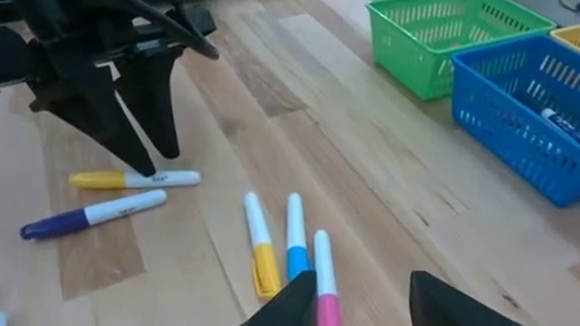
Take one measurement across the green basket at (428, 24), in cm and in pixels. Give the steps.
Actual span ≈ 17.3 cm
Edges: (373, 55), (553, 25)
Apparent span = √((553 - 373)² + (55 - 25)²) = 182 px
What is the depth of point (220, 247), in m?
0.264
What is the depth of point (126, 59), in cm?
27.4
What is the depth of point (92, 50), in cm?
24.7
